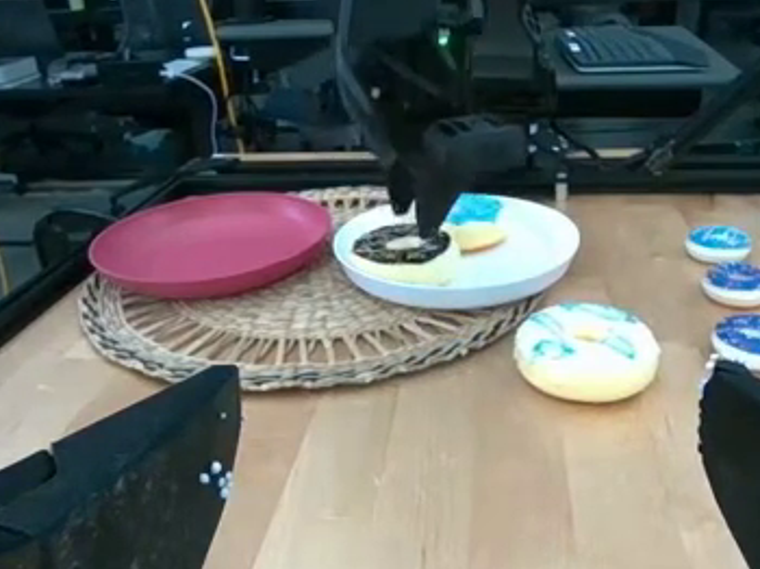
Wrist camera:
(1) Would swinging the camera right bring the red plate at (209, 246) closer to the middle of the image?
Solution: No.
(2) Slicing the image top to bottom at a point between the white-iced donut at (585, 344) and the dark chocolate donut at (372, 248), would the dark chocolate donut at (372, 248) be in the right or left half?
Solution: Left.
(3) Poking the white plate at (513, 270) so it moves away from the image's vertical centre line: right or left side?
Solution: Left.
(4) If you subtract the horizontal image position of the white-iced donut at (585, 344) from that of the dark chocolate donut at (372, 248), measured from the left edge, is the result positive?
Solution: No.
